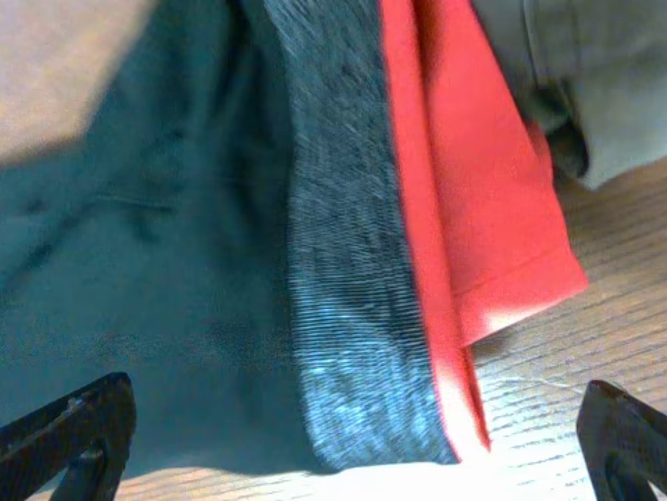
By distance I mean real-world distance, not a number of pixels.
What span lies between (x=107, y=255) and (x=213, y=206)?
6.0cm

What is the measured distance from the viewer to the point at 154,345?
0.20 meters

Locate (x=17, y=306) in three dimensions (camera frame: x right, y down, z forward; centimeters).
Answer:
(-15.2, 2.7, 22.4)

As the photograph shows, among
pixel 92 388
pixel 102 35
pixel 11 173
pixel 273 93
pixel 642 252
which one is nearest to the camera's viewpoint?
pixel 92 388

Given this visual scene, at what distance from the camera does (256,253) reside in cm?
17.7

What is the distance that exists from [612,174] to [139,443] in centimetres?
20.6

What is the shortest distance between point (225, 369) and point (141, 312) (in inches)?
1.90

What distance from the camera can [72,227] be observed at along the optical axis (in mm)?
207

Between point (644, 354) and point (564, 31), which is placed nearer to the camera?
point (564, 31)

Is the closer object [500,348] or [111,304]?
[500,348]

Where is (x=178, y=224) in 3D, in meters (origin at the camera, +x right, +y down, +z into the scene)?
(-0.063, -0.011, 0.188)

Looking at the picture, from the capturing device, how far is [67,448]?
77 millimetres

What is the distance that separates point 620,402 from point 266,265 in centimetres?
12.6

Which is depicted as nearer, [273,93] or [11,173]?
[273,93]

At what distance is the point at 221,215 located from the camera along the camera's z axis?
0.589 ft

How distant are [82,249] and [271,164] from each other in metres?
0.10

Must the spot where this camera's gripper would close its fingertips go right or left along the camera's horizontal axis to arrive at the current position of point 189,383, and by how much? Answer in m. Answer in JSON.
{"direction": "left", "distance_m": 0.064}

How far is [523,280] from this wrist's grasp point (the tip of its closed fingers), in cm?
5.0

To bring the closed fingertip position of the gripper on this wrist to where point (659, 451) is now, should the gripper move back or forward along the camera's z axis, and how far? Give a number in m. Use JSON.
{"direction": "back", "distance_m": 0.026}

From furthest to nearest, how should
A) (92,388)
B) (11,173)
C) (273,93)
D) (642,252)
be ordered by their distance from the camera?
(11,173) → (273,93) → (642,252) → (92,388)

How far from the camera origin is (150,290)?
19.7cm

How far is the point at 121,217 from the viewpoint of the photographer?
0.649 ft

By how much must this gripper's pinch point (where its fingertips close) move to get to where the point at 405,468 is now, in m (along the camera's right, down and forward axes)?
(0.022, 0.046, 0.071)

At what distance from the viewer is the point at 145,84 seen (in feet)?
0.60

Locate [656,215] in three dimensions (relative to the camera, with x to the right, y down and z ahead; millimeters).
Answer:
(98, -11, 131)

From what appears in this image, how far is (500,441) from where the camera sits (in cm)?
15.3

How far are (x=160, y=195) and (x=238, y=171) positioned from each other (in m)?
0.04
